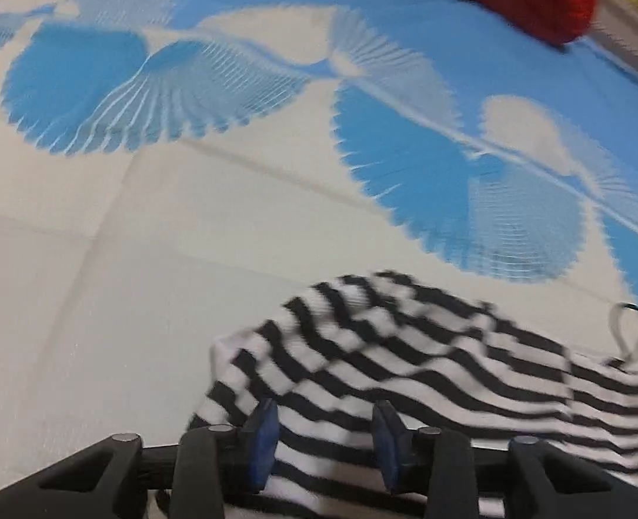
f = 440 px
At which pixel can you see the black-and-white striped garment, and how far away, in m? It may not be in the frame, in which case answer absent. (456, 381), 0.181 m
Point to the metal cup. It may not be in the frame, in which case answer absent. absent
